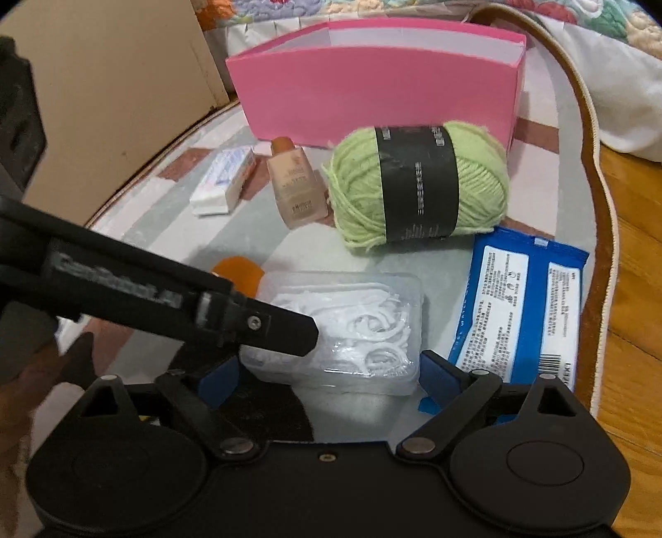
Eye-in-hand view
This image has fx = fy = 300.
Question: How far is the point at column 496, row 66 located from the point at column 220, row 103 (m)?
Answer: 0.473 meters

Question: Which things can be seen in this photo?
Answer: There is a pink box, a ball of green yarn, a small bottle of beige liquid, a small white and blue box, a clear plastic case of white items, a blue and white packet, and something orange partly hidden.

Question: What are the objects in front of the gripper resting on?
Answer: A patterned mat on a wooden floor

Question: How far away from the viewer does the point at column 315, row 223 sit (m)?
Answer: 0.227 meters

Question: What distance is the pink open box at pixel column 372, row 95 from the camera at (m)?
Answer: 0.203 meters

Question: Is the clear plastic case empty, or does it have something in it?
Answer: It has a number of white items inside it.

